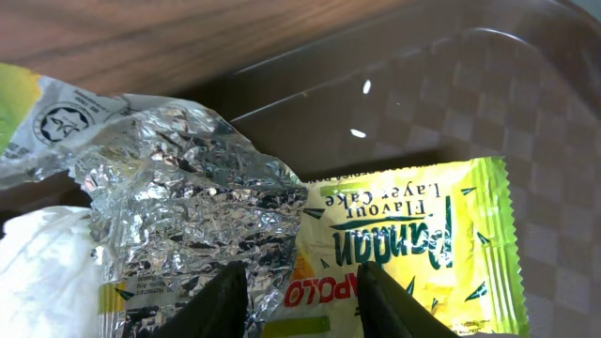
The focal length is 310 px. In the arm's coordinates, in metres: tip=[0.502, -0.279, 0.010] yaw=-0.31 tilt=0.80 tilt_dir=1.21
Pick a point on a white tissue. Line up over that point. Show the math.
White tissue: at (38, 272)
Going straight down, the gripper lands at: (299, 277)
Gap right in the image ≈ -0.075 m
Gap up in the image ≈ 0.000 m
Image right, in the arm's axes = (cos(yaw), sin(yaw)) = (cos(-0.31), sin(-0.31)) = (0.952, -0.305)
Image up, in the arm's axes = (-sin(yaw), cos(yaw)) = (0.305, 0.952)
Move = gap right × image right + gap up × image up = -0.075 × (0.952, -0.305) + 0.000 × (0.305, 0.952) = (-0.071, 0.023) m
Goal = tip + move = (0.502, -0.279) + (-0.071, 0.023) = (0.431, -0.256) m
Distance to move = √((-0.071)² + 0.023²) = 0.075 m
Lined up already (within 0.02 m)? 0.075 ≥ 0.02, so no
